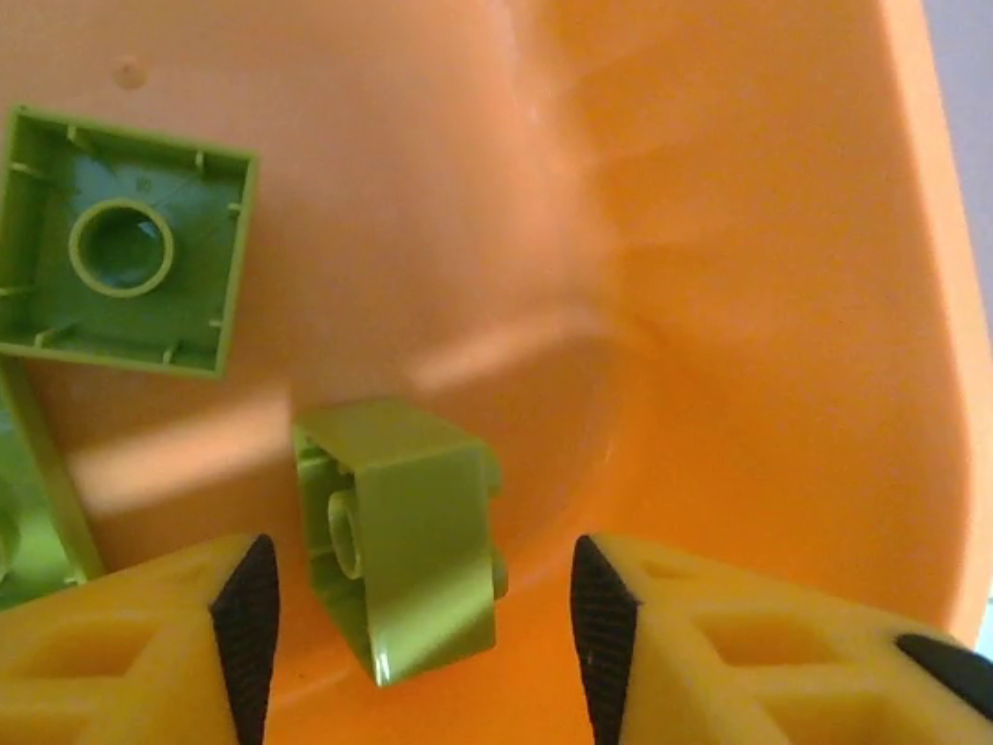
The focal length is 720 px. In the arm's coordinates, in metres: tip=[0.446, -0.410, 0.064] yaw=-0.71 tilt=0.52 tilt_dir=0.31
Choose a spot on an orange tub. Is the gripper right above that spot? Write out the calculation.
Orange tub: at (700, 195)
Where the gripper would land: (419, 559)
Offset right in the picture ≈ 0.045 m
Offset up in the picture ≈ 0.050 m
Picture right, in the arm's axes = (cos(yaw), sin(yaw)) = (cos(-0.71), sin(-0.71)) = (0.758, -0.652)
Picture up, in the arm's axes = (-sin(yaw), cos(yaw)) = (0.652, 0.758)
Move = offset right · picture right + offset up · picture up = 0.045 · (0.758, -0.652) + 0.050 · (0.652, 0.758) = (0.067, 0.009) m
Goal = tip + move = (0.446, -0.410) + (0.067, 0.009) = (0.513, -0.401) m
Distance to move = √(0.067² + 0.009²) = 0.068 m
Lined up (within 0.02 m)? 0.068 ≥ 0.02, so no
